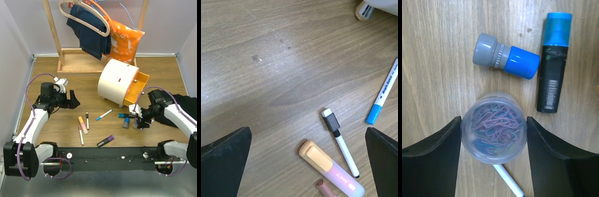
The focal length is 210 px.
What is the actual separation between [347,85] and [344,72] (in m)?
0.02

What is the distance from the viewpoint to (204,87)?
22.8 cm

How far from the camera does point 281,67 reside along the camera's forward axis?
0.845ft

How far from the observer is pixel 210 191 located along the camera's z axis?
0.10 m

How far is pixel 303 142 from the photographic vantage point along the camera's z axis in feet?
0.87

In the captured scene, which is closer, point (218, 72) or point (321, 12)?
point (218, 72)

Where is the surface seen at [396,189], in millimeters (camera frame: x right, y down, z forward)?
(45, 42, 90)

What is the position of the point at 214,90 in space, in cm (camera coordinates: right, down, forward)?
(-9.2, -0.9, 23.1)

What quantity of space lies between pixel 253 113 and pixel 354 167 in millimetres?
156

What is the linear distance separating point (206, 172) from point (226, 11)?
7.82 inches

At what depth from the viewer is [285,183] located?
256mm

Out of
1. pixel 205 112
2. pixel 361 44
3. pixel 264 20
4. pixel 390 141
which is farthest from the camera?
pixel 361 44

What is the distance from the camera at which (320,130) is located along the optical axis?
274mm

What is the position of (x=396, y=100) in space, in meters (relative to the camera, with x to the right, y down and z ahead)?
(0.157, 0.002, 0.322)

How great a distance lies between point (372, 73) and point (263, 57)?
163mm

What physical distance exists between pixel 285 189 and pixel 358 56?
0.683 feet

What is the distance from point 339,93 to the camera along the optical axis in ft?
0.94

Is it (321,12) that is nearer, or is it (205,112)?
(205,112)

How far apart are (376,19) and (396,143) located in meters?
0.26

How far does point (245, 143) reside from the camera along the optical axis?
141 mm

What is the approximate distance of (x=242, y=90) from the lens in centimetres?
24.1

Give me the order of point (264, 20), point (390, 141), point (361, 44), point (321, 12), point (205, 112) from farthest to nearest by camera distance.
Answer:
point (361, 44), point (321, 12), point (264, 20), point (205, 112), point (390, 141)
